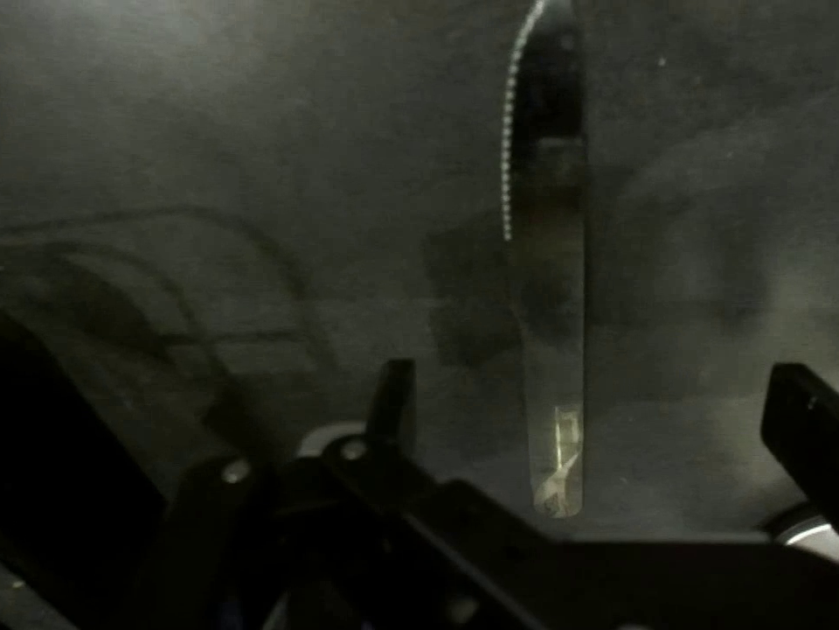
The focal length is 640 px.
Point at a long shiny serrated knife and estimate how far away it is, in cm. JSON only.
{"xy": [544, 125], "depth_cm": 13.1}
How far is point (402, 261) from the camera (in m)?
0.154
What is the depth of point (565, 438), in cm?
19.5
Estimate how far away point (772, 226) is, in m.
0.145
